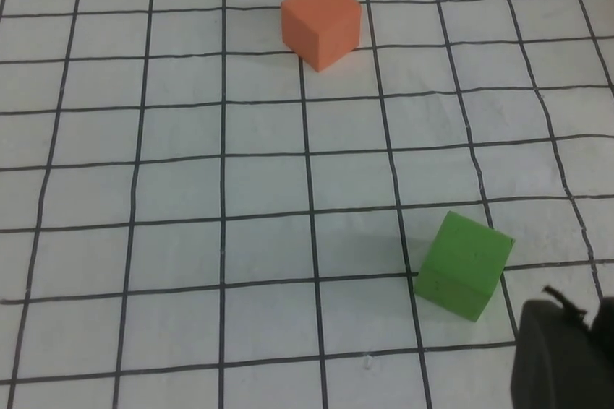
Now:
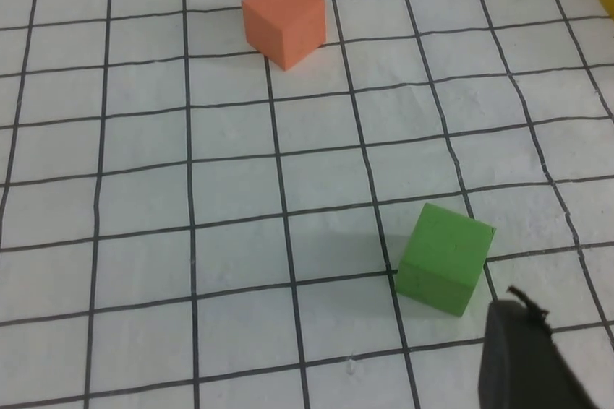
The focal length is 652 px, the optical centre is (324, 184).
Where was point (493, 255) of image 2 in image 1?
[510, 264]
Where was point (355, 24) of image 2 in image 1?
[388, 30]
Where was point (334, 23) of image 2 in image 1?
[368, 28]
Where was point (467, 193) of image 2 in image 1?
[488, 202]
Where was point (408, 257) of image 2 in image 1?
[430, 261]
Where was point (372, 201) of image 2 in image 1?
[395, 205]
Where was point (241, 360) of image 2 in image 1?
[264, 349]
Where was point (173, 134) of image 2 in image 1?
[208, 127]
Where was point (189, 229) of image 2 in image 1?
[220, 220]
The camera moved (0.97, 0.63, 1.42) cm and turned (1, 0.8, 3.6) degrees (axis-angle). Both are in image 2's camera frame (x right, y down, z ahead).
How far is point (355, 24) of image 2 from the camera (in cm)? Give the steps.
Same point in image 1: (388, 30)
Lens distortion: small
Corrected for the turn = (388, 30) rotated by (-1, -0.8, -3.6) degrees = (369, 39)
Parallax in y = 39 − 24 = 15 px
Pixels from centre = 39 − 184 = -145 px
Depth = (focal length × move down − pixels from centre × move ahead) / parallax = (652 × 0.63 − (-145) × 1.42) / 15 = (410.76 − (-205.9)) / 15 = 616.66 / 15 = 41.1 cm
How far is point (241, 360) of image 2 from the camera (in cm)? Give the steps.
Same point in image 1: (264, 349)
Lens distortion: small
Corrected for the turn = (264, 349) rotated by (-1, -0.8, -3.6) degrees = (265, 365)
Parallax in x = 265 − 241 = 24 px
Pixels from centre = 265 − 324 = -59 px
Depth = (focal length × move right − pixels from centre × move ahead) / parallax = (652 × 0.97 − (-59) × 1.42) / 24 = (632.44 − (-83.78)) / 24 = 716.22 / 24 = 29.8 cm
